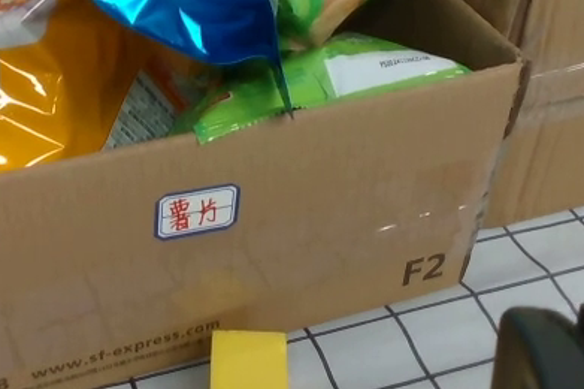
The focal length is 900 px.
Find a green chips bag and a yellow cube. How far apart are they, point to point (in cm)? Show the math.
Green chips bag: pixel (357, 65), depth: about 40.9 cm
Yellow cube: pixel (248, 359), depth: about 42.0 cm
Offset in the image plane: about 14.5 cm
Depth offset = 42.0 - 40.9 = 1.1 cm
Total distance = sqrt(offset in the image plane^2 + depth offset^2) = sqrt(14.5^2 + 1.1^2) = 14.5 cm
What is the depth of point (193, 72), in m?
0.454
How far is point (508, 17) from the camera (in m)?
0.437
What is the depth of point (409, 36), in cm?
49.3
